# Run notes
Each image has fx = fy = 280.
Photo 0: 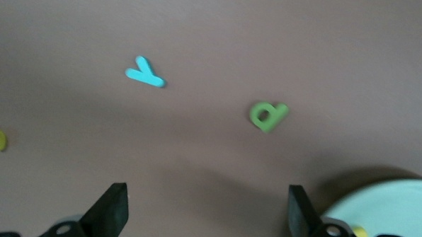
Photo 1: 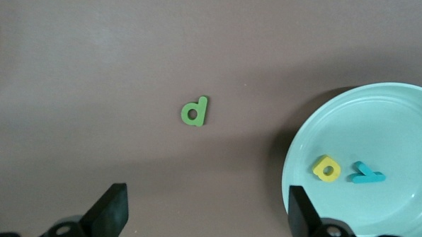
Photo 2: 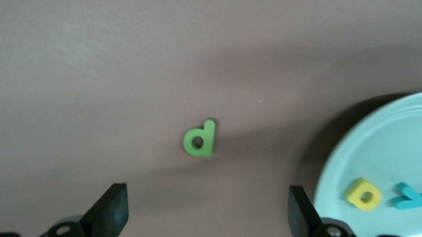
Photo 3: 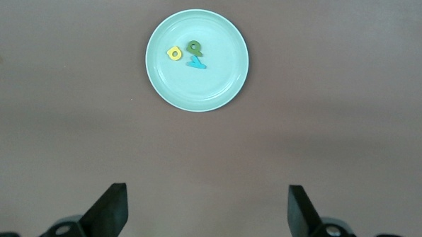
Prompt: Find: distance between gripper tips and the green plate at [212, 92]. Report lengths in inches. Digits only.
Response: 15.9

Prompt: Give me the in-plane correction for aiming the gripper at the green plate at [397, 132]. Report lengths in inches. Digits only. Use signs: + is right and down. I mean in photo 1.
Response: +7.4, -0.1

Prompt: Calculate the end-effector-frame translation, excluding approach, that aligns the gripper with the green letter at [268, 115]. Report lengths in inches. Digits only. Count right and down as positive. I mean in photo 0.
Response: +1.9, -1.0

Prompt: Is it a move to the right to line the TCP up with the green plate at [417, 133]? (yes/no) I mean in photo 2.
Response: Yes

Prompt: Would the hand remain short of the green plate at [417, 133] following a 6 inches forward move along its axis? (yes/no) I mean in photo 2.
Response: No

